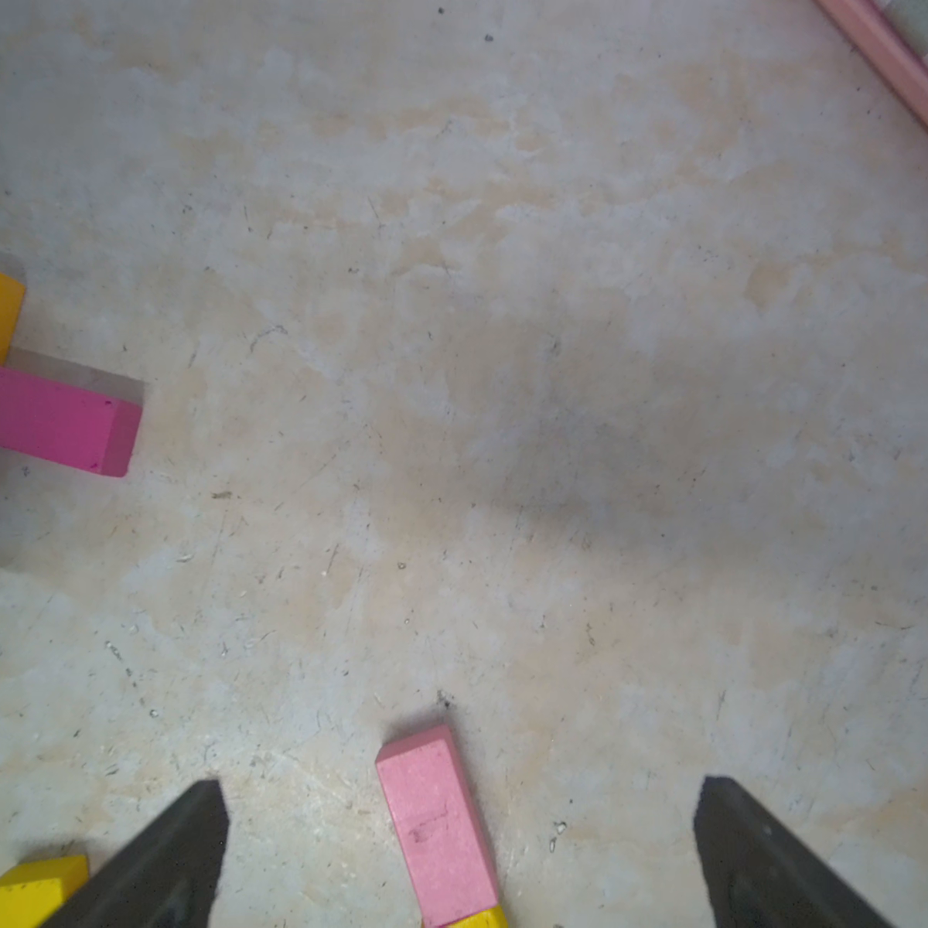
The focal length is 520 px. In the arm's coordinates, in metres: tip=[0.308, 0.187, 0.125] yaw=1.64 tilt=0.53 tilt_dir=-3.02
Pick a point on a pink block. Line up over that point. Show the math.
Pink block: pixel (436, 828)
Spot straight below the gripper: (479, 643)
Offset right in the picture ~ -0.015 m
Offset up in the picture ~ -0.059 m
Picture right, in the arm's axes = (cos(yaw), sin(yaw)) = (cos(1.64), sin(1.64)) = (-0.069, 0.998)
Picture up, in the arm's axes = (-sin(yaw), cos(yaw)) = (-0.998, -0.069)
Move = offset right * picture right + offset up * picture up = -0.015 * (-0.069, 0.998) + (-0.059) * (-0.998, -0.069) = (0.060, -0.011) m
Target = tip + move = (0.308, 0.187) + (0.060, -0.011) = (0.368, 0.176) m
Length of the move = sqrt(0.060**2 + (-0.011)**2) = 0.061 m
Already lined up (within 0.02 m)? 0.061 >= 0.02, so no
